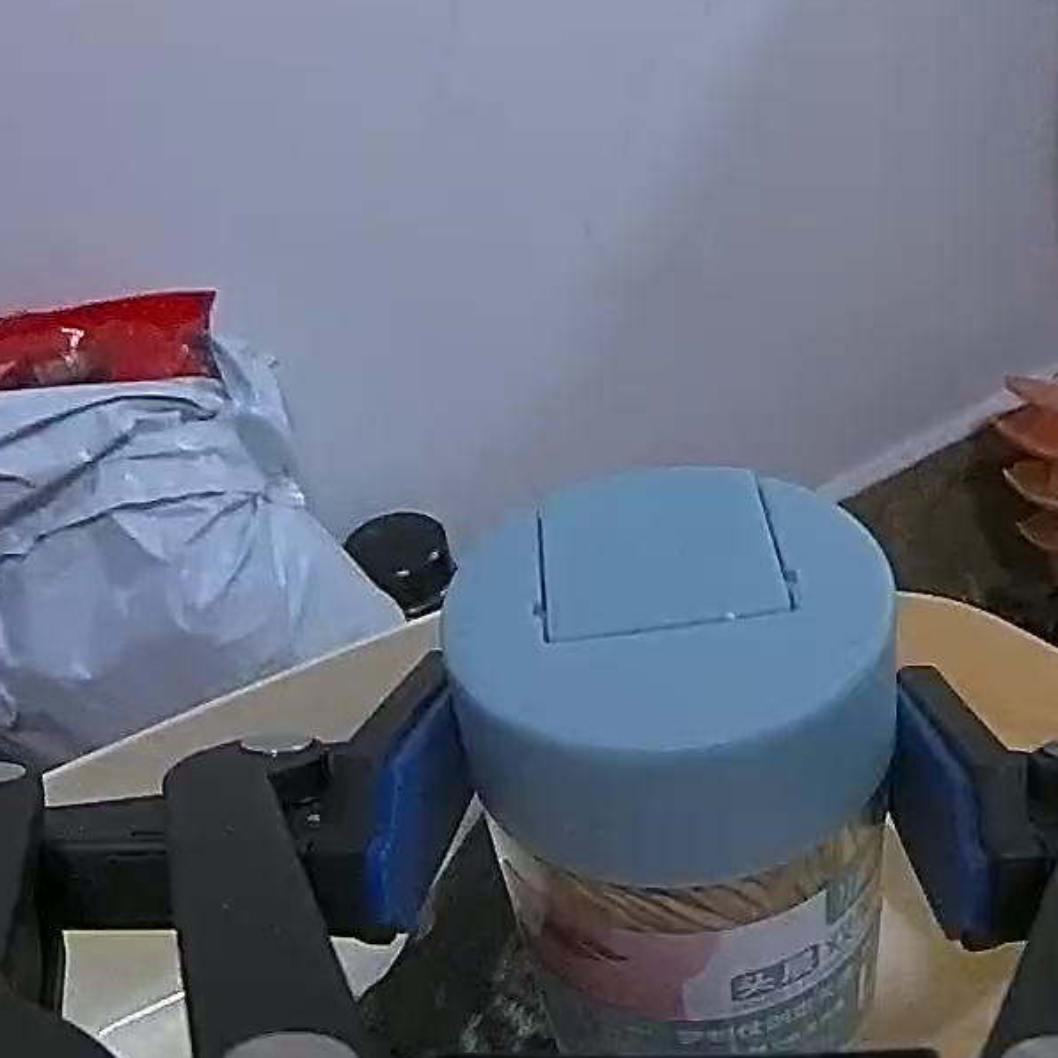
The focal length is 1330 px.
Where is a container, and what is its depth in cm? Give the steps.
Pixel: (670, 647)
Edge pixels: (471, 767), (890, 759)
Size in the image = sqrt((890 - 471)**2 + (767 - 759)**2) = 419 px
Actual size ~ 4.2 cm
Depth = focal length * actual size / size in the image = 1330 * 4.2 / 419 = 13.3 cm
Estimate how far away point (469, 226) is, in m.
0.81
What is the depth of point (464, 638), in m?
0.13
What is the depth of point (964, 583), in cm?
103.2
